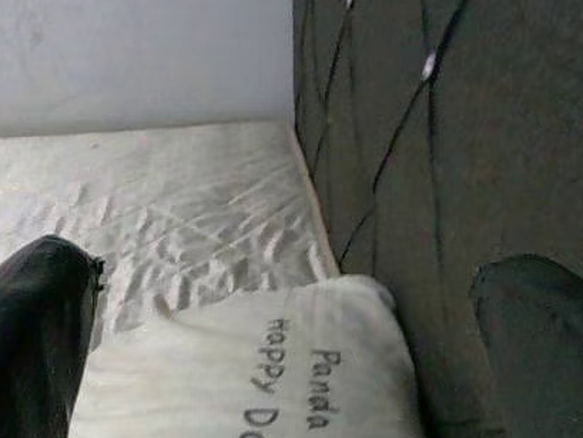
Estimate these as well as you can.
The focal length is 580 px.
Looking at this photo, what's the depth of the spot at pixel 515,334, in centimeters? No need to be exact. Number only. 9
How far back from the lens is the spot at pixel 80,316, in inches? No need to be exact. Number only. 3
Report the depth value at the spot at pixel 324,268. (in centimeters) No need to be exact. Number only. 80
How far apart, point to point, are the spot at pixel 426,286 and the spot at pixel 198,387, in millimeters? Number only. 187
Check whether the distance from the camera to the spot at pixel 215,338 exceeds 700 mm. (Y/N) N
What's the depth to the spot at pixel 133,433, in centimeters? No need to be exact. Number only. 38
